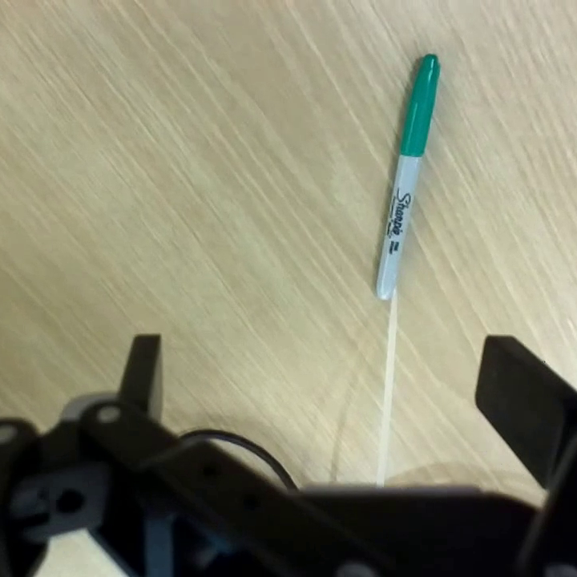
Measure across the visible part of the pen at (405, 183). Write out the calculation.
True span ≈ 13.6 cm
Edge pixels: (382, 298), (431, 54)
Span in pixels = √((431 − 382)² + (298 − 54)²) = 249 px
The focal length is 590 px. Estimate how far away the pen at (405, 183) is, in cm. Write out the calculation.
Distance = focal length × true span / span in pixels = 590 × 13.6 / 249 = 32.2 cm
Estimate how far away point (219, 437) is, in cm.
39.8
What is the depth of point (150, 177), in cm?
33.5
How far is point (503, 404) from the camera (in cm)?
14.7
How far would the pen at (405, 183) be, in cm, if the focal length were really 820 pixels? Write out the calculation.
Distance = focal length × true span / span in pixels = 820 × 13.6 / 249 = 44.8 cm
